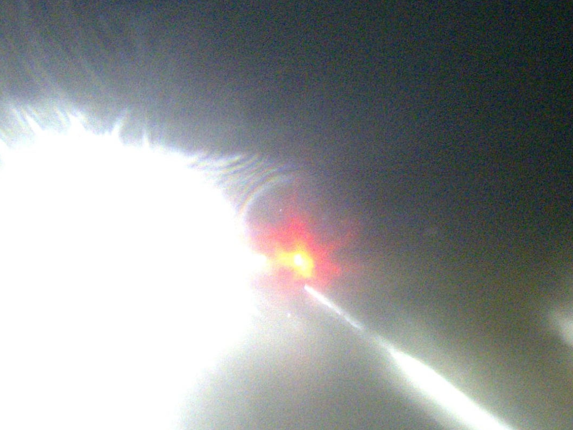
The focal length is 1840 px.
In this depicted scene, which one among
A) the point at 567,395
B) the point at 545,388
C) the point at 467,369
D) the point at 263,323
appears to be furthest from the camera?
the point at 263,323

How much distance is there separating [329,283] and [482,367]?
10.9 metres

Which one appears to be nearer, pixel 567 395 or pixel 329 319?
pixel 567 395

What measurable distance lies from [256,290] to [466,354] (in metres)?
9.83

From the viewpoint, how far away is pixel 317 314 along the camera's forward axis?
89.5ft

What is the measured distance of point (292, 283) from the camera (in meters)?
27.3

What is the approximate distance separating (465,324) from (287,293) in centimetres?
678

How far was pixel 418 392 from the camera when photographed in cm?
1655

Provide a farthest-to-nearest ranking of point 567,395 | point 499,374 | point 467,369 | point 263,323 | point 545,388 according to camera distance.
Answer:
1. point 263,323
2. point 467,369
3. point 499,374
4. point 545,388
5. point 567,395

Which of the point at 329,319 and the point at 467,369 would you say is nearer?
the point at 467,369

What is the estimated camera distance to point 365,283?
27349 mm

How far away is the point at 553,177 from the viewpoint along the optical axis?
35523mm

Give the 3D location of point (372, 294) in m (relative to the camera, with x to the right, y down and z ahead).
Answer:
(1.26, 1.16, 27.22)

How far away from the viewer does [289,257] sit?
2740 centimetres

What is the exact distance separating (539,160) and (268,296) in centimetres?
1343

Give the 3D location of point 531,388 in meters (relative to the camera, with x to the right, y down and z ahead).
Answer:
(1.82, 1.28, 13.72)

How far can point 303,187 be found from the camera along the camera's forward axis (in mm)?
27368

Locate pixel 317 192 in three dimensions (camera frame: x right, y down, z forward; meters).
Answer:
(0.46, -0.33, 27.41)

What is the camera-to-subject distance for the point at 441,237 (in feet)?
123

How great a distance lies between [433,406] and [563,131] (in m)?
28.2

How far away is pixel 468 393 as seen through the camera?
16.1m

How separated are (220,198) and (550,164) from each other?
34.0ft
